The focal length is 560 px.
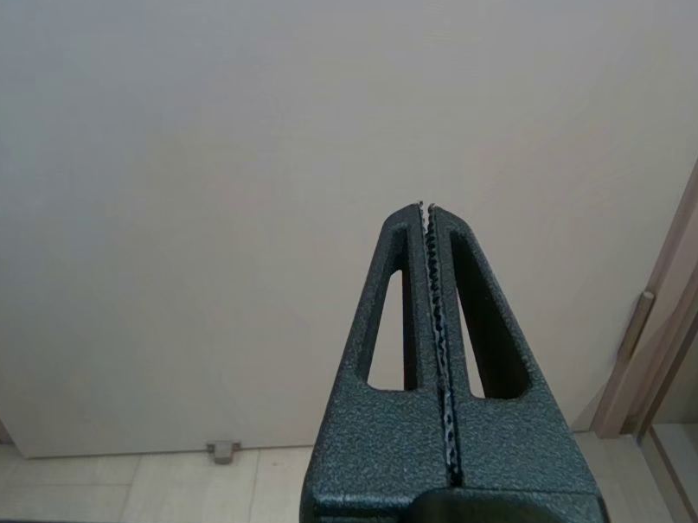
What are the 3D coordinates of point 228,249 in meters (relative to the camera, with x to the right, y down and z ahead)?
(-0.146, -0.015, 0.688)

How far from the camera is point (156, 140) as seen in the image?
0.601 meters

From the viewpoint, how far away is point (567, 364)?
825 mm

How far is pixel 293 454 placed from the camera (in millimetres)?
940

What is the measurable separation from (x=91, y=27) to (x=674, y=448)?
97.1cm

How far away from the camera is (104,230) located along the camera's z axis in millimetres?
672

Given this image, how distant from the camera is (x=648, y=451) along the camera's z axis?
35.37 inches

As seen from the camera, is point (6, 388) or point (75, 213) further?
point (6, 388)

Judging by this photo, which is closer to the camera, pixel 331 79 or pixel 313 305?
pixel 331 79

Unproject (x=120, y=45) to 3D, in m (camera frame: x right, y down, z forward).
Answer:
(-0.219, -0.208, 0.540)

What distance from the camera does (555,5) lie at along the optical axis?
512 millimetres

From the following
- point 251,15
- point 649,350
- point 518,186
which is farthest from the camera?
point 649,350

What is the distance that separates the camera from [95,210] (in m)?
0.655

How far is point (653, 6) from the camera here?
0.511 m

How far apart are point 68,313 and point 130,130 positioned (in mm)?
298

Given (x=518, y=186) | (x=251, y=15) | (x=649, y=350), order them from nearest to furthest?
(x=251, y=15) < (x=518, y=186) < (x=649, y=350)

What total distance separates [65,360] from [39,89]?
409mm

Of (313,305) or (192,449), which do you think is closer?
(313,305)

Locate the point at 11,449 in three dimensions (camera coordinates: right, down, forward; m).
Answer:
(-0.572, 0.320, 0.966)

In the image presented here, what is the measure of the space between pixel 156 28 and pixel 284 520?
2.310 feet

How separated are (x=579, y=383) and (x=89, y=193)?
0.737m

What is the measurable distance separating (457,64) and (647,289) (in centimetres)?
41.8

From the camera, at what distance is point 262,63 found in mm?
549
